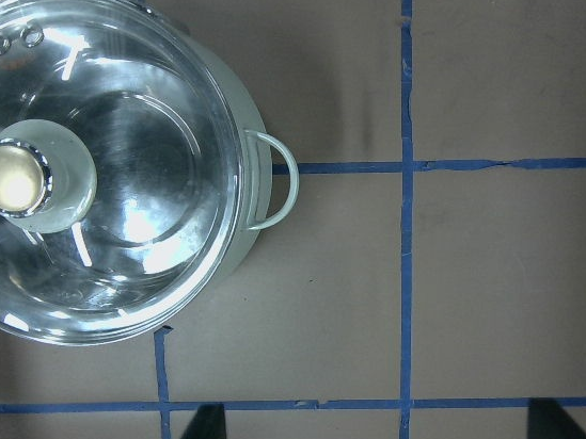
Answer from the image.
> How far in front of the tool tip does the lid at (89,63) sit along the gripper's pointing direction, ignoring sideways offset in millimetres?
232
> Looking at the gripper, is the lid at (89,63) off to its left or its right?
left
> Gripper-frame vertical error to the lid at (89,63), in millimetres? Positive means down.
-168
